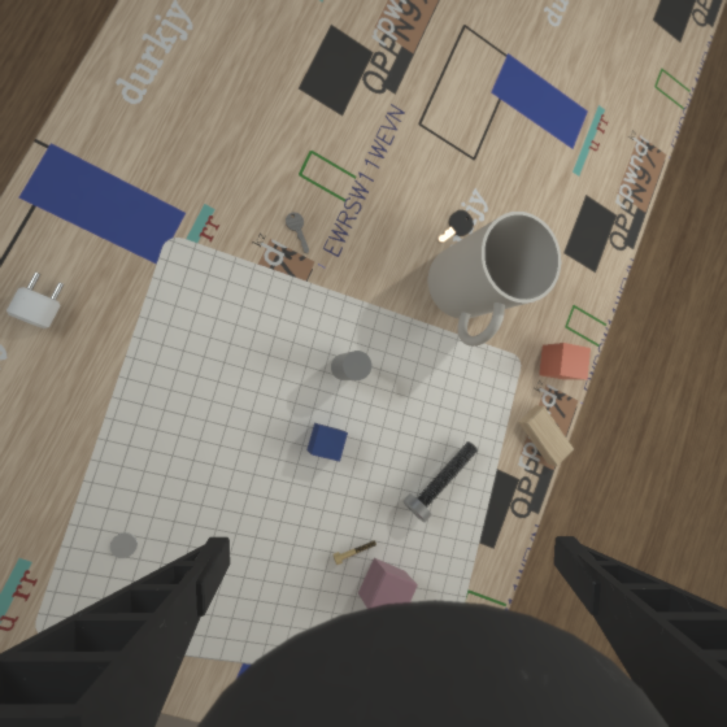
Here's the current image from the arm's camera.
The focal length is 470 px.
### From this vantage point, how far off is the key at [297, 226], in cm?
46.2 cm

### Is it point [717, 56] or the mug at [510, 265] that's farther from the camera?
point [717, 56]

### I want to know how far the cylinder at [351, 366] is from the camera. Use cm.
42.1 cm

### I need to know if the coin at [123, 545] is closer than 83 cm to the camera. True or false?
true

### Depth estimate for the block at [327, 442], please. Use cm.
43.6 cm

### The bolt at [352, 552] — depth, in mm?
460 mm

